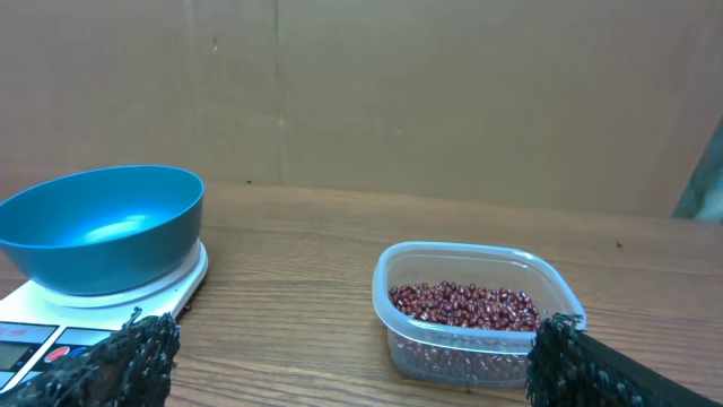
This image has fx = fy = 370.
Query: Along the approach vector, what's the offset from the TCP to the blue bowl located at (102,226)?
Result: 27.2 centimeters
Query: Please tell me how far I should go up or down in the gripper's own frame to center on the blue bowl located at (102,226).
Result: down 11.6 centimeters
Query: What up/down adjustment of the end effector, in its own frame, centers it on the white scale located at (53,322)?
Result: down 14.6 centimeters
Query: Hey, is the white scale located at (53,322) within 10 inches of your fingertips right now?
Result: no
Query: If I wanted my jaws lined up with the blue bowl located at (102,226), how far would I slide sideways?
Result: left 27.9 centimeters
